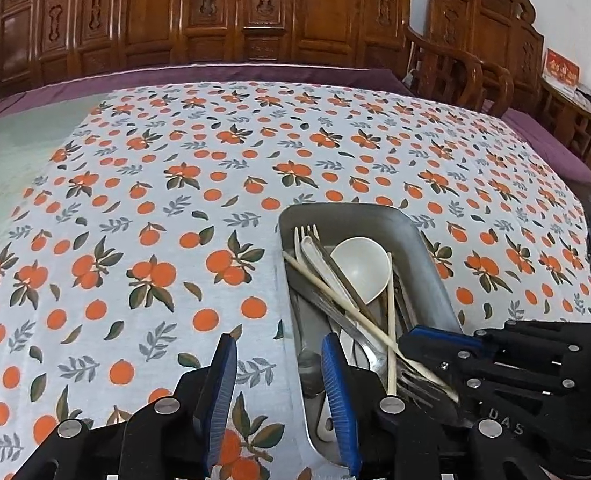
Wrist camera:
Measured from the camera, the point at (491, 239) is 0.369 m away.
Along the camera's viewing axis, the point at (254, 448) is 0.187 m out.
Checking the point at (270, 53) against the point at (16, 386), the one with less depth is the point at (16, 386).
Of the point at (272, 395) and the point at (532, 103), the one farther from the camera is the point at (532, 103).
